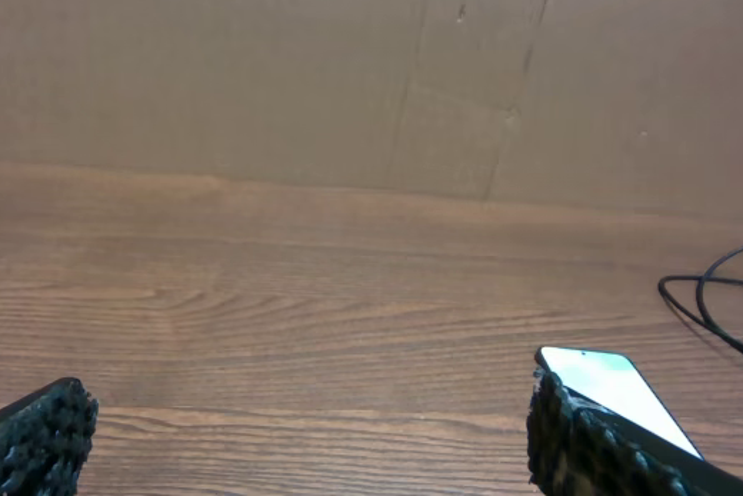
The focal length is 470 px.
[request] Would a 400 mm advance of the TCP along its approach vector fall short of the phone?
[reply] No
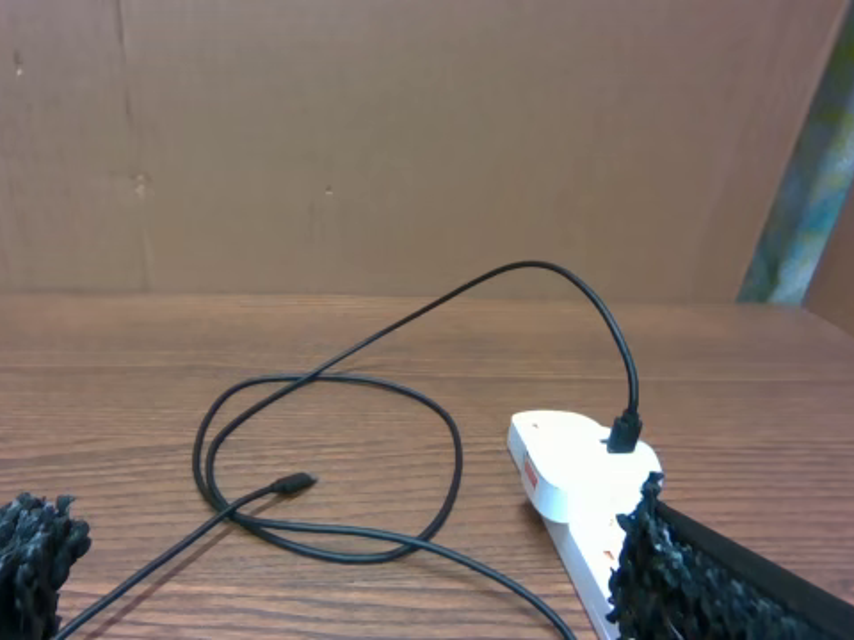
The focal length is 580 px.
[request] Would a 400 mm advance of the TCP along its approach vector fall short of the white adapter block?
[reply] No
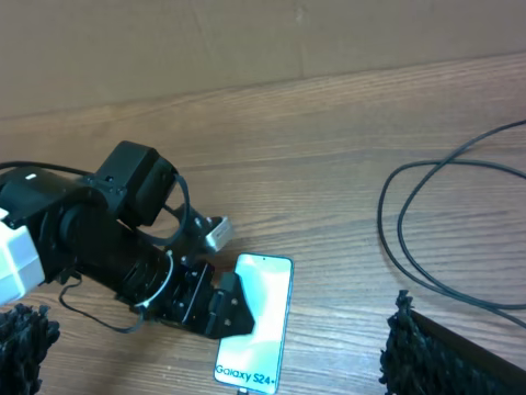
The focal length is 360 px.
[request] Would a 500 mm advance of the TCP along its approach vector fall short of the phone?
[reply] No
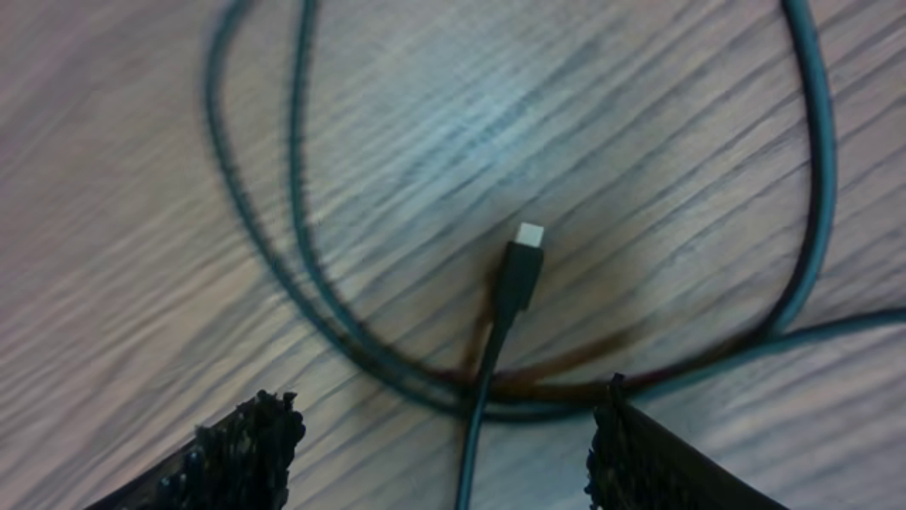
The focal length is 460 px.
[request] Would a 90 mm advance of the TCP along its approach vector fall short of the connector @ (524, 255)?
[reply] No
